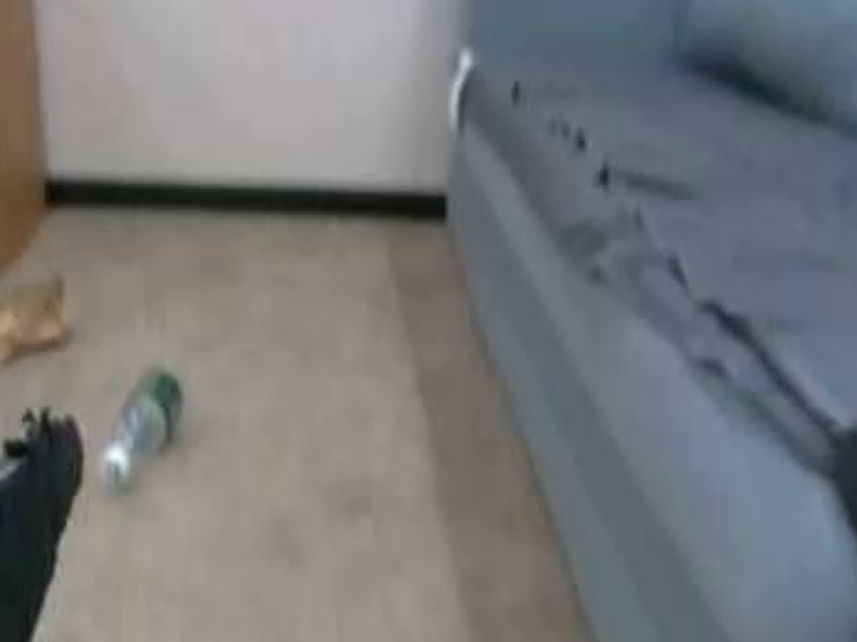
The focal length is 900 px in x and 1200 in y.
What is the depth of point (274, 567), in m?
0.953
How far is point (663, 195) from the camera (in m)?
0.844
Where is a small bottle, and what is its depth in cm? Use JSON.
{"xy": [152, 407], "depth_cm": 108.8}
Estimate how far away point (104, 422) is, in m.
1.161
